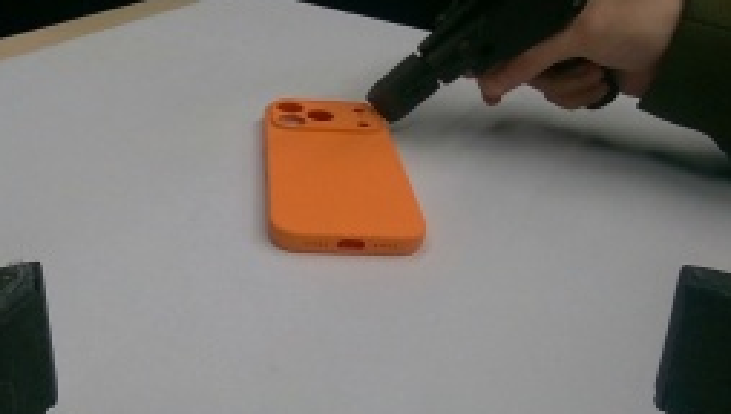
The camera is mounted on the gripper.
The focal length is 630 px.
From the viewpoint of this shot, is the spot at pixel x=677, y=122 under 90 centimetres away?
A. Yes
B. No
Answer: A
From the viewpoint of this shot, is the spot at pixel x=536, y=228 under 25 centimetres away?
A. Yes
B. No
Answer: B
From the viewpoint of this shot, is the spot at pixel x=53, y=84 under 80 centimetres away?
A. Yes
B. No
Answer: A
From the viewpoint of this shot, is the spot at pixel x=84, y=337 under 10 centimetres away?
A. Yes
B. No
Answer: B
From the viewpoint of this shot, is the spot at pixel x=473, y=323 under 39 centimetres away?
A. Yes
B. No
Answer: A
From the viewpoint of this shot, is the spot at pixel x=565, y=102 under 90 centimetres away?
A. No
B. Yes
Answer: B
